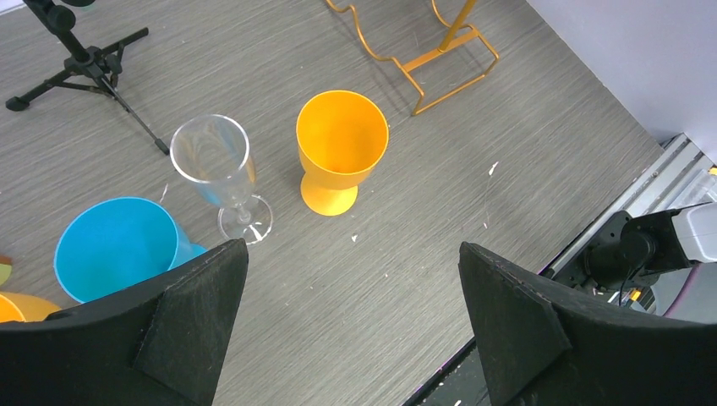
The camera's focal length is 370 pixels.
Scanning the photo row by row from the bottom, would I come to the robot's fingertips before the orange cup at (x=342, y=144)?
yes

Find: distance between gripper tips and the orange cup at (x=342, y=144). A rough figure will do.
26cm

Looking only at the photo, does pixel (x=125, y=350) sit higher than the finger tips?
no

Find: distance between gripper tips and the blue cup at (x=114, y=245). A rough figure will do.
27cm

